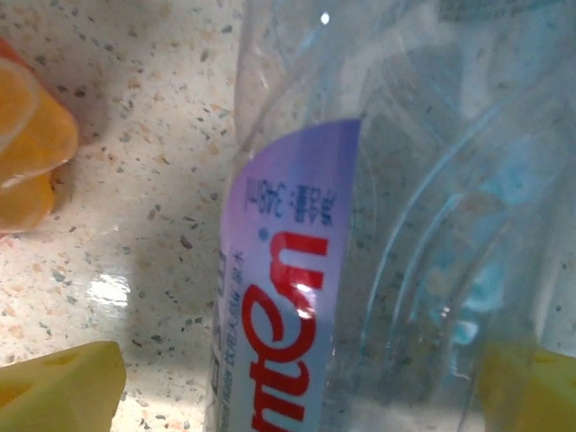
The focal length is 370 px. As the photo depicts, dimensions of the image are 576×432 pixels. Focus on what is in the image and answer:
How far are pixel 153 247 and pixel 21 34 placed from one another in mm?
62

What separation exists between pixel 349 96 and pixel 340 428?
0.089 meters

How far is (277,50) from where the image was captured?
0.089 meters

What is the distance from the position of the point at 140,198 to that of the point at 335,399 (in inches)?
2.98

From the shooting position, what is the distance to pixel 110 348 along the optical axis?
88 mm

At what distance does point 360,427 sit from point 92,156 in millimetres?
103

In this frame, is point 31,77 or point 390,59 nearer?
point 31,77

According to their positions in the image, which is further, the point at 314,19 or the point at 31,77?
the point at 314,19

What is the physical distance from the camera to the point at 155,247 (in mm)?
99

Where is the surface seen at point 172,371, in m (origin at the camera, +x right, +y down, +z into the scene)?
(-0.033, 0.044, 0.104)

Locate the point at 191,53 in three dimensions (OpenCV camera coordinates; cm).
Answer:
(-2.4, -4.0, 9.1)

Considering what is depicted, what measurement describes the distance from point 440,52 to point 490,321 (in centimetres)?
6.9

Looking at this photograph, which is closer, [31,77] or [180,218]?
[31,77]

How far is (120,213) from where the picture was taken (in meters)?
0.098

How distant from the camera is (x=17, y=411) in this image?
6.0 centimetres

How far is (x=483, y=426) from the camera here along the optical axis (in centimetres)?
9.7

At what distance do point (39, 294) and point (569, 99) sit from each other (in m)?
0.147

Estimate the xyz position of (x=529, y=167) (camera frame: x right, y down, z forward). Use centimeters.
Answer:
(5.9, -1.2, 8.9)

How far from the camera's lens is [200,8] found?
0.089m

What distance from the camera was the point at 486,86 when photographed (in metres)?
0.087

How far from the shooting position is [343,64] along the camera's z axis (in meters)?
0.089
